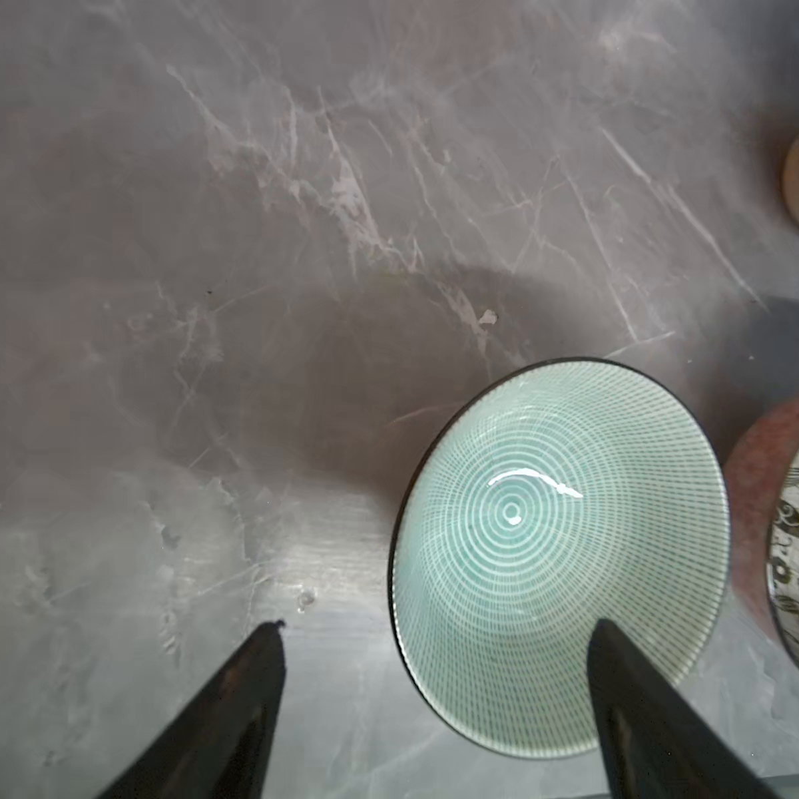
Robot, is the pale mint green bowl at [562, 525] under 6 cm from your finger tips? no
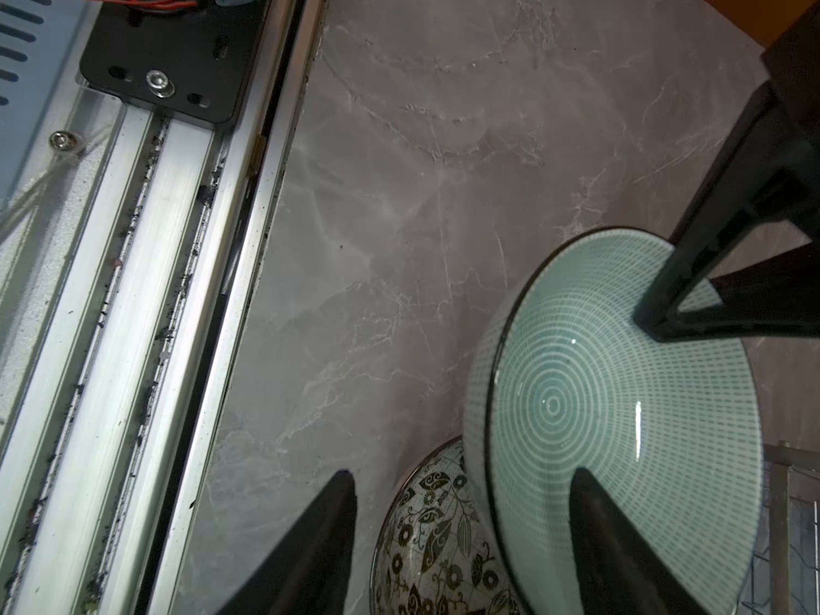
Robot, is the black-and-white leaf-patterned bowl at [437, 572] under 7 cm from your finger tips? no
